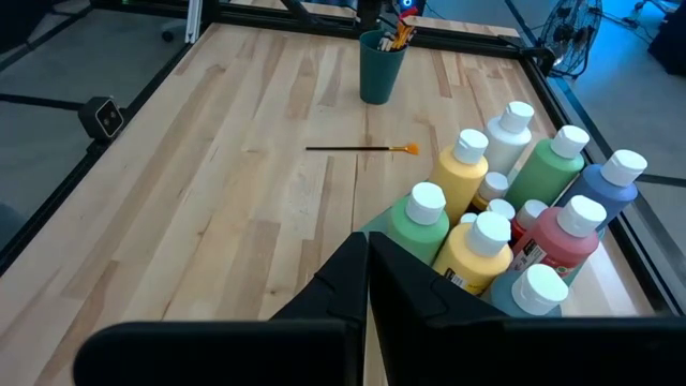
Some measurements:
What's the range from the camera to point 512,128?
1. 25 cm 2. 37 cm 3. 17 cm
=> 2
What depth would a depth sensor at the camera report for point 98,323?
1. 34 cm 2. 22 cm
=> 1
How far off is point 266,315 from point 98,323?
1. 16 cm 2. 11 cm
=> 1
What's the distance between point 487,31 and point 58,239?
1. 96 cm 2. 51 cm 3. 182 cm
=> 1
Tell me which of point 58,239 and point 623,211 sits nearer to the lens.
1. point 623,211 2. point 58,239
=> 2
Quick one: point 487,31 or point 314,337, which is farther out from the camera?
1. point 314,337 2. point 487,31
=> 2
